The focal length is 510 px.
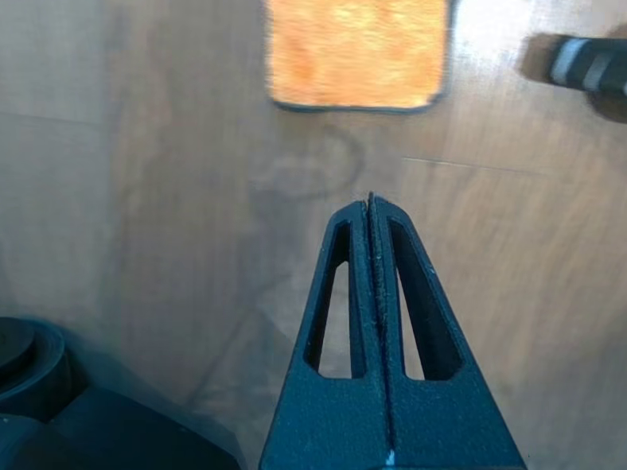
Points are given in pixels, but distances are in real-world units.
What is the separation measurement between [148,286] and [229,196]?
4.85 inches

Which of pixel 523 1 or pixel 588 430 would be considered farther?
pixel 588 430

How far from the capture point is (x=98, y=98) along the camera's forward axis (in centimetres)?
42.2

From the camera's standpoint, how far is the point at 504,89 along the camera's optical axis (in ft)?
1.28

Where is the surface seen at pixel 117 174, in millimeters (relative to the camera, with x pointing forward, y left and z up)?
(446, 169, 52)

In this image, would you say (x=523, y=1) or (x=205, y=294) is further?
(x=205, y=294)

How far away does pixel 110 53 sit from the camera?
0.41 meters

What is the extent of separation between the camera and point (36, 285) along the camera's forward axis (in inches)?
19.49

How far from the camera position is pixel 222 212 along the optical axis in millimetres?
449

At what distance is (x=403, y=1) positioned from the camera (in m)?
0.37

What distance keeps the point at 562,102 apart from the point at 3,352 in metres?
0.49

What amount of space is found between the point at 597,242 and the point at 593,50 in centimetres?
18.4

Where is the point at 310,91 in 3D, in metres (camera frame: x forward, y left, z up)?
(0.397, 0.003, 0.111)

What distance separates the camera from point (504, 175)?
41.4cm

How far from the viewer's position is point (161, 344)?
50.7 centimetres

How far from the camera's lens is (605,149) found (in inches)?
15.72

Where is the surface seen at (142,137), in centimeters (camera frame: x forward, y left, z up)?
(43.1, 14.3, 8.1)

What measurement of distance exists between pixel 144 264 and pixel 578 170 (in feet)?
1.26

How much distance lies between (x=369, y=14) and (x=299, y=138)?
0.11 m

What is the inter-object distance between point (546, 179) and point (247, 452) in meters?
0.40
